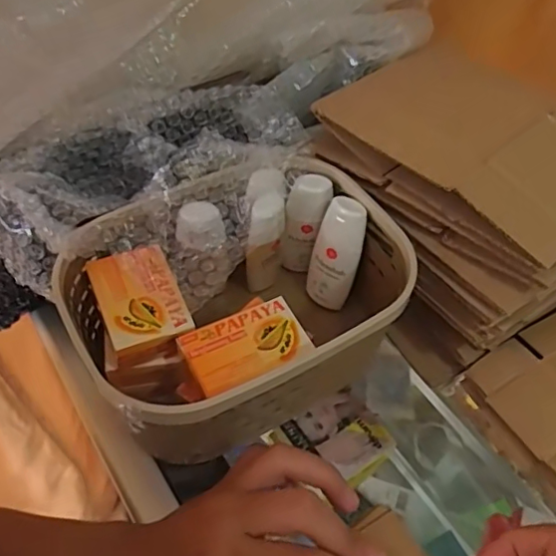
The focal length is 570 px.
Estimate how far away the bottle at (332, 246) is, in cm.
44.2
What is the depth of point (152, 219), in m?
0.34
